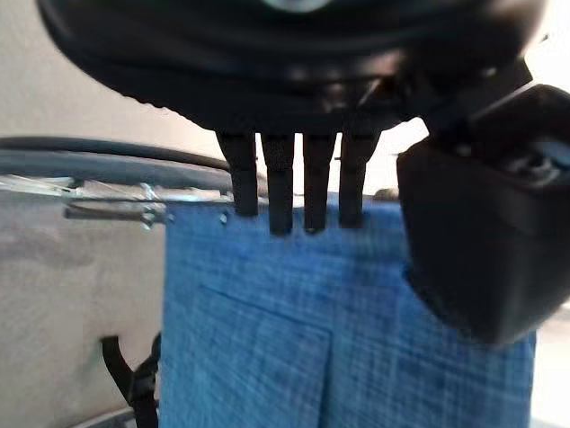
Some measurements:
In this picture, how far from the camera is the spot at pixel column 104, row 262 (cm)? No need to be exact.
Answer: 61cm
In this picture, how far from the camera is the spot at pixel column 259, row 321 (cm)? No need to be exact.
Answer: 19cm
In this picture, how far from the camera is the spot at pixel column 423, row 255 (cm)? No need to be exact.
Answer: 7cm
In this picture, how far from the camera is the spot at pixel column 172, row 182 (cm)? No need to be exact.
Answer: 19cm
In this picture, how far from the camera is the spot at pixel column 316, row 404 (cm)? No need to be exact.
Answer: 15cm
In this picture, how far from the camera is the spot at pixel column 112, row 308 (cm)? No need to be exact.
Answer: 61cm
